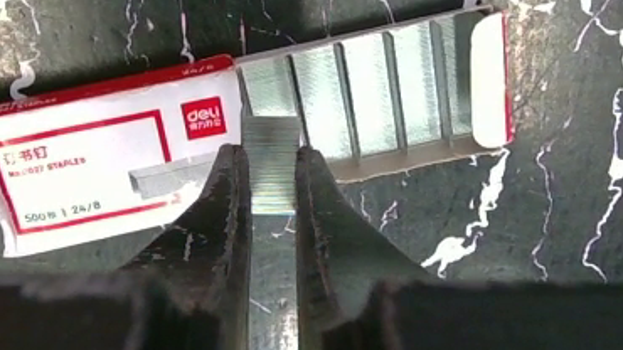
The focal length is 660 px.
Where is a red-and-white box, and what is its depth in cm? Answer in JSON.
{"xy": [101, 160], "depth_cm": 16.5}
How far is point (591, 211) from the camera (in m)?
0.204
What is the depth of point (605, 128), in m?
0.194
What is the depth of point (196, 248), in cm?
9.0
